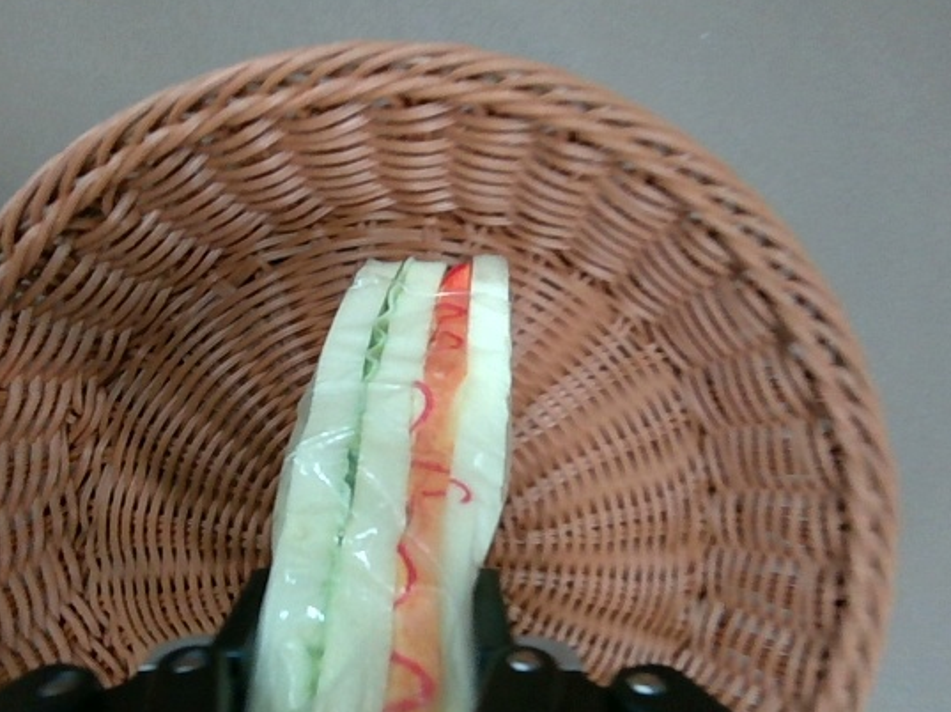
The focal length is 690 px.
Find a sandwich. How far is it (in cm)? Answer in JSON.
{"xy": [399, 463], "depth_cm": 15.4}
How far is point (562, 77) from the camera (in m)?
0.18
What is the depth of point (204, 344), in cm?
23.1
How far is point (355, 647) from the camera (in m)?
0.13
